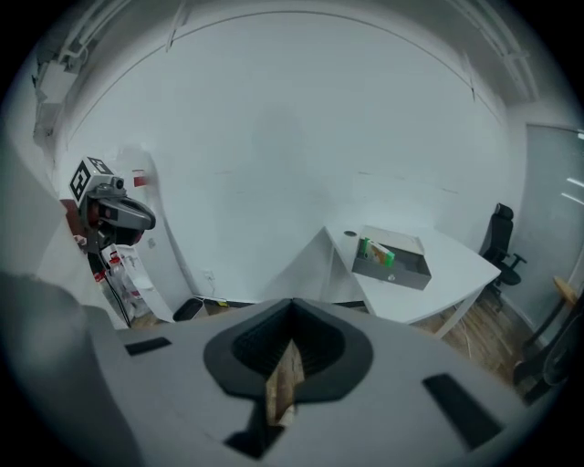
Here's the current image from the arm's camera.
**Work out which of the spot at (x=174, y=207) and the point at (x=374, y=253) is closer to the camera.**
The point at (x=374, y=253) is nearer the lens.

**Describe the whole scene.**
A fisheye view shows a room with a large plain white wall, with the camera's own gripper holding a brownish piece of something at the bottom. On the right, a white table holds a grey open box with a green item in it, and a black office chair stands beyond it. On the left is another dark gripper-like device with a black-and-white square marker on it.

**i need the depth for the spot at (x=254, y=249)
I need it in centimetres. No need to be exact.**
About 81 cm.

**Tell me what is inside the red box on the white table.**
The box is grey, not red; a green item is in it.

**Which is the more faraway one, the spot at (x=315, y=296) or the spot at (x=400, y=318)?**
the spot at (x=315, y=296)

**Could you tell me how far apart the spot at (x=400, y=318) and the point at (x=374, y=253) really are in centimetres? No need to be exact.**
Looks like 21 cm.

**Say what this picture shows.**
It is a wide fisheye view from a gripper in a white-walled room with a table, an open box, a black office chair and another gripper-like device.

